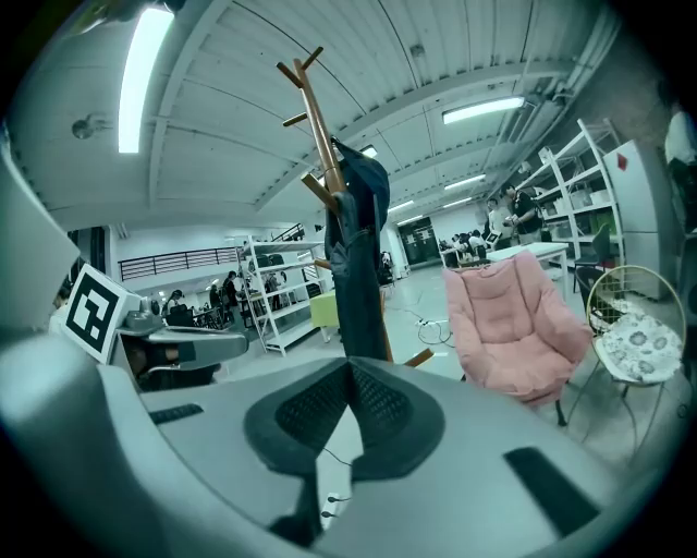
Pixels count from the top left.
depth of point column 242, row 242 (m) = 3.73
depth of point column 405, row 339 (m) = 1.85
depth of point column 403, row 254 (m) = 4.70
